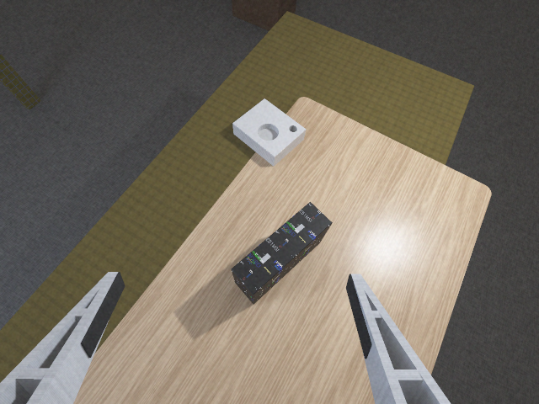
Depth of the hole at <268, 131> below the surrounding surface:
1.5 centimeters
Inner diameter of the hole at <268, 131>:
4.2 centimeters
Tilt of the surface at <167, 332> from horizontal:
0 deg
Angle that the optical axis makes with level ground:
64 deg
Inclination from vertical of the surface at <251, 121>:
90 deg
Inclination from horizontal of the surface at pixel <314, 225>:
0 deg
